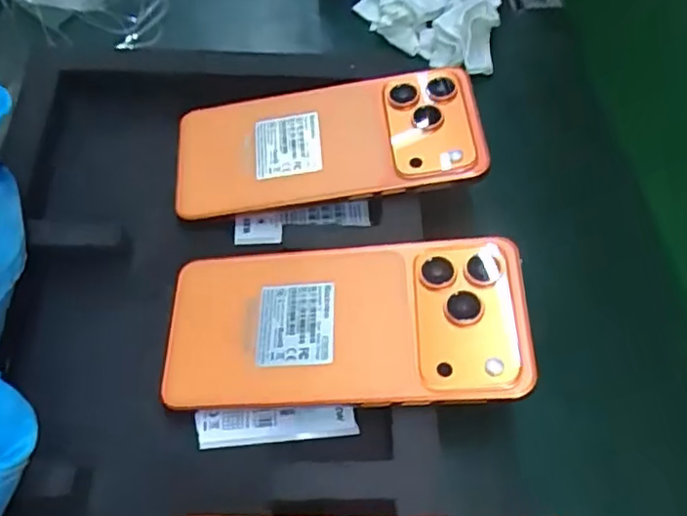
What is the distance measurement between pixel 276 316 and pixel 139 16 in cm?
24.4

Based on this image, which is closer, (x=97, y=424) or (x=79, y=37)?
(x=97, y=424)

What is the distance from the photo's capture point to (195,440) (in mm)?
283

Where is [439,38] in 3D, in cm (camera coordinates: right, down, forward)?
(6.0, -13.7, 39.3)

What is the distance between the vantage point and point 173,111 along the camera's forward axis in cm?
35.9

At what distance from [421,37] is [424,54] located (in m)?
0.01

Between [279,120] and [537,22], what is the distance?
207 mm

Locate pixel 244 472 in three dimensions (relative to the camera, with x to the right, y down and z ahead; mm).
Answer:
(-43, 93, 272)

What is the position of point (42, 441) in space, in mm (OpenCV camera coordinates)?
(-129, 78, 267)

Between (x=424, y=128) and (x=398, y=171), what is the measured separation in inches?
1.34

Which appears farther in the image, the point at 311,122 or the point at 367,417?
the point at 311,122

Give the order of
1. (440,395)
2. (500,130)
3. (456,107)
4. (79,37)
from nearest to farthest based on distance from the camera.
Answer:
(440,395), (456,107), (79,37), (500,130)

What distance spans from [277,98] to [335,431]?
183 millimetres

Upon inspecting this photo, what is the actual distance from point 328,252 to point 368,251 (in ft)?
0.06

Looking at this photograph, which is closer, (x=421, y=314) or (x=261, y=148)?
(x=421, y=314)

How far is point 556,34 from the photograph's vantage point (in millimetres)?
439

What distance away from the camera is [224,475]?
0.891ft

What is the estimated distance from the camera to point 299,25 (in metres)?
0.49

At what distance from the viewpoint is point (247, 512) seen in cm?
25.3

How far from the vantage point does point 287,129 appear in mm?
342

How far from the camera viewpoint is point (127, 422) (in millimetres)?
281

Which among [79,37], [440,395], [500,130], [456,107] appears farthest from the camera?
[500,130]

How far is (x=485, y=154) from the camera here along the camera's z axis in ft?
1.04
